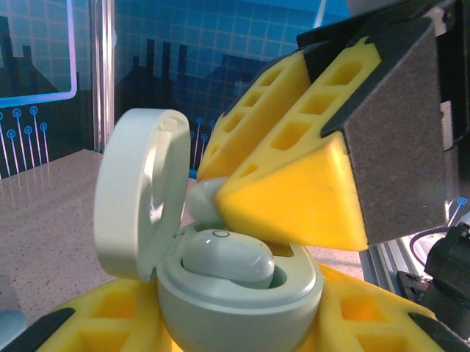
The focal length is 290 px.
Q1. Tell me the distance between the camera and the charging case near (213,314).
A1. ~2.0 inches

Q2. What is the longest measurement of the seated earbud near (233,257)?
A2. ~0.8 inches

